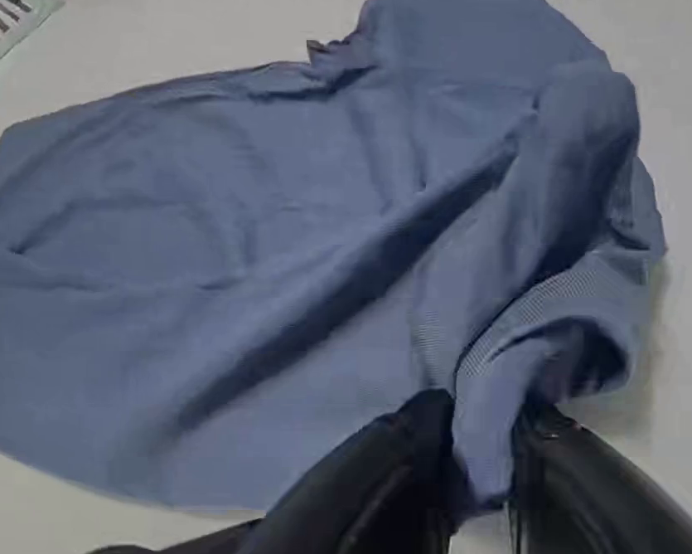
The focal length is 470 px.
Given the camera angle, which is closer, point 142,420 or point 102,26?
point 142,420

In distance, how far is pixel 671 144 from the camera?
0.689 feet

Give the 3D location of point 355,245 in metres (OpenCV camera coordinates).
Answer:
(0.004, -0.014, 0.212)

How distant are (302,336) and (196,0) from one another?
628 mm

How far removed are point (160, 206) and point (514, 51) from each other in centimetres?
26.4

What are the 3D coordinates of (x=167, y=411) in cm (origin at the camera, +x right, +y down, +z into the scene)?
(-8.0, 5.9, 19.8)

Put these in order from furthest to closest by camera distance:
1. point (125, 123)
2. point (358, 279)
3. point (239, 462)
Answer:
1. point (125, 123)
2. point (358, 279)
3. point (239, 462)

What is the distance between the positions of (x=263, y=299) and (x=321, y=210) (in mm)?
62

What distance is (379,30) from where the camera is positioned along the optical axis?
34.3 cm

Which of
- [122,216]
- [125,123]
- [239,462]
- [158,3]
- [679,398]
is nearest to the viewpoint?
[679,398]

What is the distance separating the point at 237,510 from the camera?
0.568 feet

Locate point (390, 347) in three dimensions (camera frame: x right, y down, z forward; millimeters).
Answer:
(17, 28, 186)

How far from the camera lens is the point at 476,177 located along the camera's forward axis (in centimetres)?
21.2

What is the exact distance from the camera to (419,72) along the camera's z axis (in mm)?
301

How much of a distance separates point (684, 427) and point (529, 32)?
294mm

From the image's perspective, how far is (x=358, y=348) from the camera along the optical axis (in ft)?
0.632

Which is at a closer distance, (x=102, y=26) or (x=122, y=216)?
(x=122, y=216)

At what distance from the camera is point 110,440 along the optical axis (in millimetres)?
198

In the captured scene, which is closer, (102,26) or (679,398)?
(679,398)

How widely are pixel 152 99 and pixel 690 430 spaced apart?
17.76 inches

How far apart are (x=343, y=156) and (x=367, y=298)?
10.5cm

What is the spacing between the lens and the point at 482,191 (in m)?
0.213

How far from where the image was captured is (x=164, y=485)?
0.615 feet
